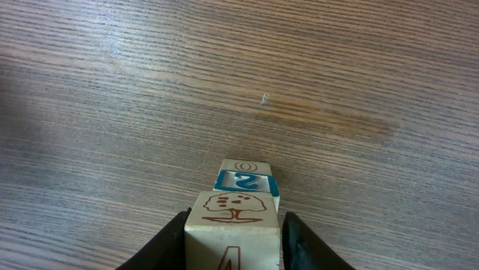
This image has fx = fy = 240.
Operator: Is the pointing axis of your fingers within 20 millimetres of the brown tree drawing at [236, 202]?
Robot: yes
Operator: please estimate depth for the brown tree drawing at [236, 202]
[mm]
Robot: 93 millimetres
